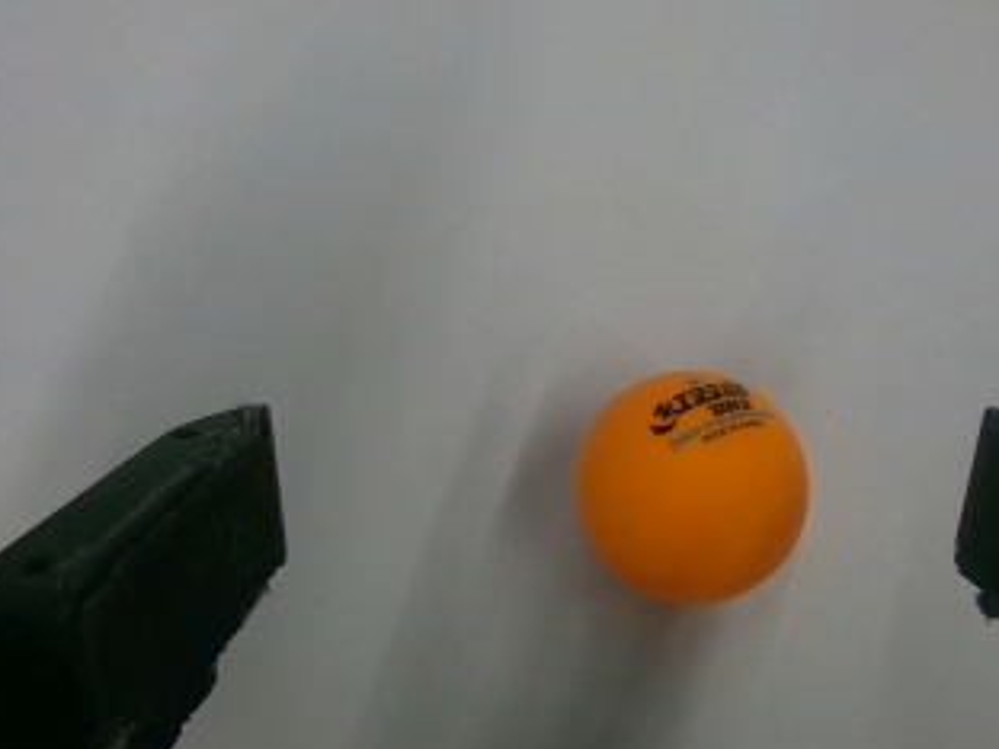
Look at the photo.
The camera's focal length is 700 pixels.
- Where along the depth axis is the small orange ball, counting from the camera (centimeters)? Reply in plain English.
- The small orange ball sits about 11.0 cm away.
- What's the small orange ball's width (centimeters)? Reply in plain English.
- I'd estimate 3.9 cm.
